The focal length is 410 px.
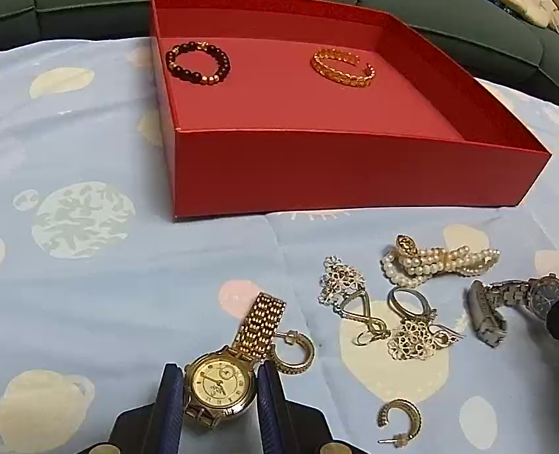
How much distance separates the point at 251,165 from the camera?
0.174m

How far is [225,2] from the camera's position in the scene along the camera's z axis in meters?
0.330

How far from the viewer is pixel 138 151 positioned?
22.0 centimetres

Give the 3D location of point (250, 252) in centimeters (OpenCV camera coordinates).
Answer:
(-1.3, 1.1, 18.4)

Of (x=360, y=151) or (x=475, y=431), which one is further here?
(x=360, y=151)

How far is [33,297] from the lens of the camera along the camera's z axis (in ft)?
0.476

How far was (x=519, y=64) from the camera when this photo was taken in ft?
3.353

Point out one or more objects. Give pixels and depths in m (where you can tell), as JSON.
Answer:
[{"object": "gold bracelet", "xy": [342, 66]}, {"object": "red tray", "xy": [347, 163], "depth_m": 0.189}, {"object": "gold watch", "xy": [222, 385], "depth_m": 0.127}, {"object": "pearl bracelet", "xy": [440, 259]}, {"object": "dark bead bracelet", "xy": [199, 62]}]

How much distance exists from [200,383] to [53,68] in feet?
0.930

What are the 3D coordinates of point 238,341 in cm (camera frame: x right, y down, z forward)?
(-1.5, 4.3, 14.8)

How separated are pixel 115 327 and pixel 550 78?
1359 millimetres

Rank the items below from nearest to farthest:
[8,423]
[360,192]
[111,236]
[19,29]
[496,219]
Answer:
1. [8,423]
2. [111,236]
3. [360,192]
4. [496,219]
5. [19,29]

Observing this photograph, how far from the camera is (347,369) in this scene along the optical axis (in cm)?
15.3

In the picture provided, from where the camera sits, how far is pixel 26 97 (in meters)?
0.244

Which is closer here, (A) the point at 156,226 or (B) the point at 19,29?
(A) the point at 156,226

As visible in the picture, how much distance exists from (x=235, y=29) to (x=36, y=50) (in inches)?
7.17

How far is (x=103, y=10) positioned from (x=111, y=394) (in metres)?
0.813

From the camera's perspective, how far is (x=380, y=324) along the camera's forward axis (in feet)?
0.556
